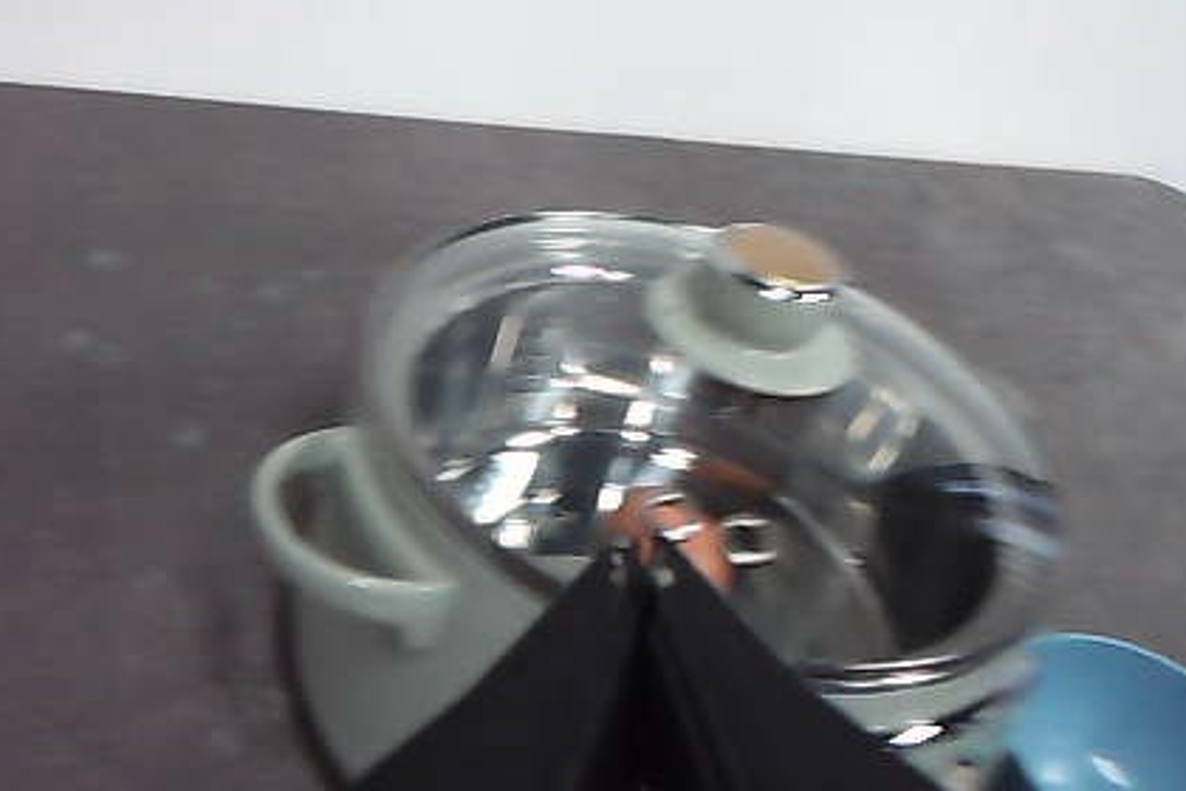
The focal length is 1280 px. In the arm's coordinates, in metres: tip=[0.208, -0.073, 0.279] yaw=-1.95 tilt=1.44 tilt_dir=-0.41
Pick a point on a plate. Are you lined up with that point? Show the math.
Plate: at (1142, 750)
Spot straight below the gripper: below the picture
Gap right in the picture ≈ 0.265 m
Gap up in the picture ≈ 0.257 m
Picture right, in the arm's axes = (cos(yaw), sin(yaw)) = (cos(-1.95), sin(-1.95)) = (-0.370, -0.929)
Picture up, in the arm's axes = (-sin(yaw), cos(yaw)) = (0.929, -0.370)
Move = gap right × picture right + gap up × picture up = 0.265 × (-0.370, -0.929) + 0.257 × (0.929, -0.370) = (0.141, -0.341) m
Goal = tip + move = (0.208, -0.073) + (0.141, -0.341) = (0.349, -0.414) m
Distance to move = √(0.141² + (-0.341)²) = 0.369 m
Lined up (within 0.02 m)? 0.369 ≥ 0.02, so no
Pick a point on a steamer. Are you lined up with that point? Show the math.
Steamer: at (379, 659)
Spot straight below the gripper: below the picture
Gap right in the picture ≈ -0.027 m
Gap up in the picture ≈ 0.170 m
Picture right, in the arm's axes = (cos(yaw), sin(yaw)) = (cos(-1.95), sin(-1.95)) = (-0.370, -0.929)
Picture up, in the arm's axes = (-sin(yaw), cos(yaw)) = (0.929, -0.370)
Move = gap right × picture right + gap up × picture up = -0.027 × (-0.370, -0.929) + 0.170 × (0.929, -0.370) = (0.168, -0.038) m
Goal = tip + move = (0.208, -0.073) + (0.168, -0.038) = (0.376, -0.111) m
Distance to move = √(0.168² + (-0.038)²) = 0.172 m
Lined up (within 0.02 m)? 0.172 ≥ 0.02, so no
